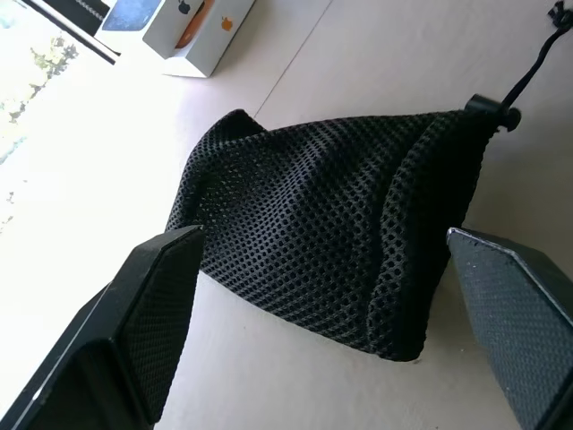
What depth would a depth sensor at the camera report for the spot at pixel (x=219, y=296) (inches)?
7
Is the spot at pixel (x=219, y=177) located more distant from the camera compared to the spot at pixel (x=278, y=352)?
Yes.
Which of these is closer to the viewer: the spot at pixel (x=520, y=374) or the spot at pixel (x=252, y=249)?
spot at pixel (x=520, y=374)
